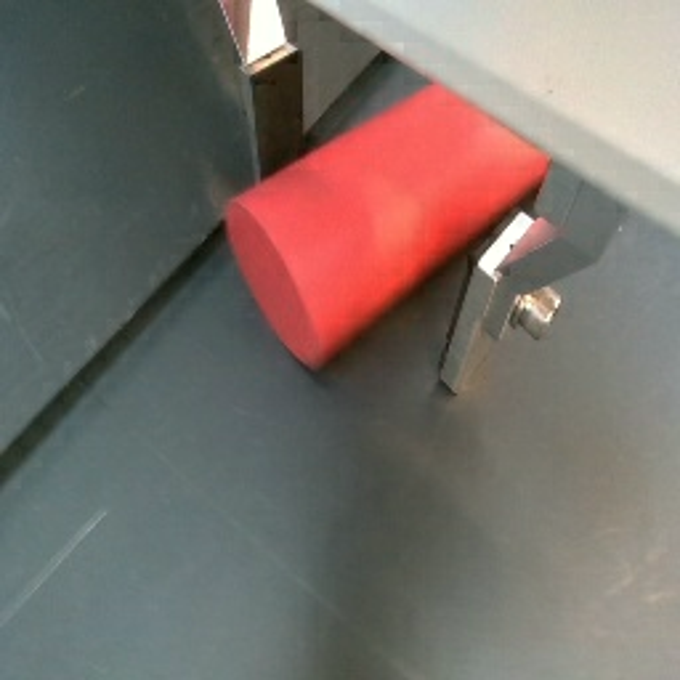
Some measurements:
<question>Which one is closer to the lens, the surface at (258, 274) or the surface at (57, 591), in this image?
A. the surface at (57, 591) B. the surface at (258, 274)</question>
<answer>A.</answer>
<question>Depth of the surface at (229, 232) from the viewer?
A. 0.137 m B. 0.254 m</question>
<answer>A.</answer>
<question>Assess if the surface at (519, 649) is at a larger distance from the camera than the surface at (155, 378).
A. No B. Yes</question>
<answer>A.</answer>
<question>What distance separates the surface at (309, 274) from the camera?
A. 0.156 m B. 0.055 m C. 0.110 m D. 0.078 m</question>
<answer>C.</answer>
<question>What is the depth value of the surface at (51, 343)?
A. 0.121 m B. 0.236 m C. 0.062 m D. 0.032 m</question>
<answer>A.</answer>
